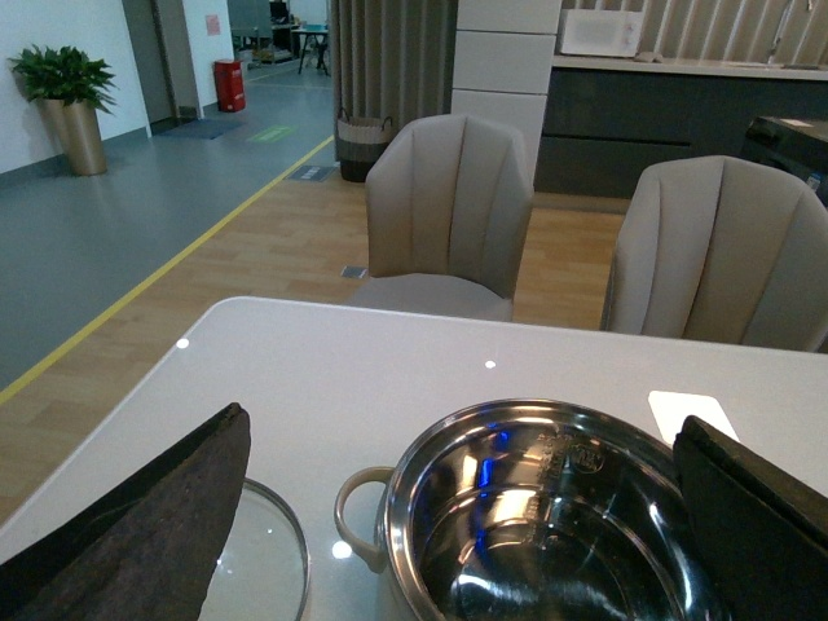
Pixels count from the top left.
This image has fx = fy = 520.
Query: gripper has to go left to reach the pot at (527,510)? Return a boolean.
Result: false
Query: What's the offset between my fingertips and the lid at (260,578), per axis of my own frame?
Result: left 13.8 centimetres, down 33.8 centimetres and forward 18.8 centimetres
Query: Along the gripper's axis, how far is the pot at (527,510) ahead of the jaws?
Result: 21.8 centimetres
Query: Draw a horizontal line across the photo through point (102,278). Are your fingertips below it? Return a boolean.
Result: true
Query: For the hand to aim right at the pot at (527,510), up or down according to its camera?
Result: down
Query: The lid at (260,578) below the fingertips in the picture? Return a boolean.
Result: true
